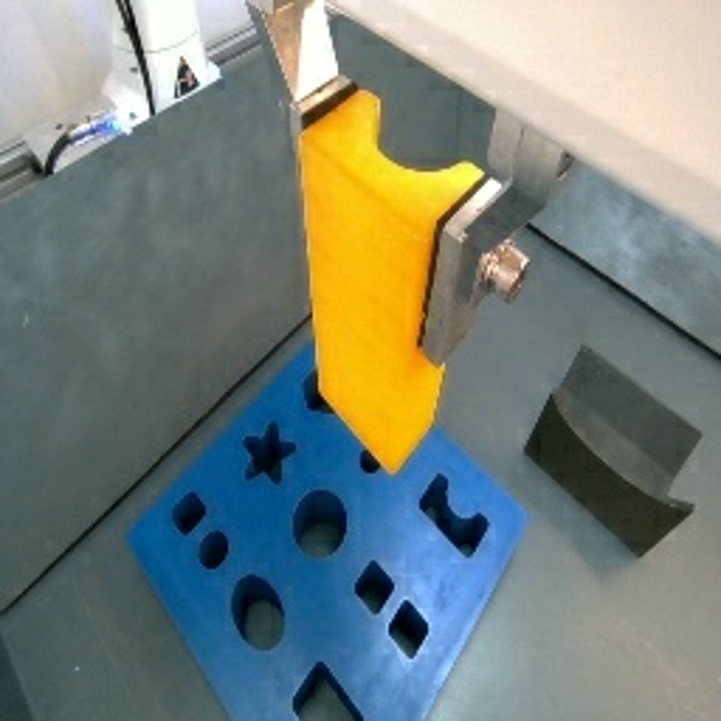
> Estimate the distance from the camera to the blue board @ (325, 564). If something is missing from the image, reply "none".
Approximately 33.1 centimetres.
